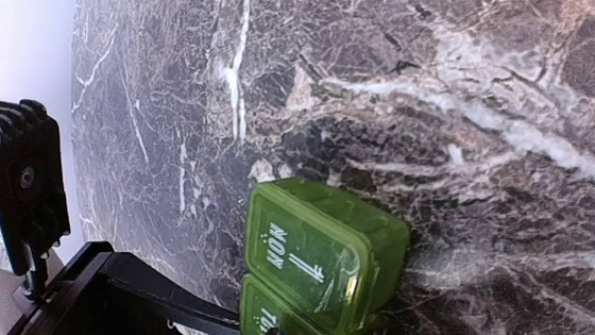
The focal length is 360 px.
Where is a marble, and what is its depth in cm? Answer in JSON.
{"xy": [463, 65], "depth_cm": 7.8}
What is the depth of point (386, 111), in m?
0.09
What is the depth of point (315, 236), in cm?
8.1
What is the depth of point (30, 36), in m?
0.41
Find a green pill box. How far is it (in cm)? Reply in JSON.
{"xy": [329, 251], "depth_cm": 7.9}
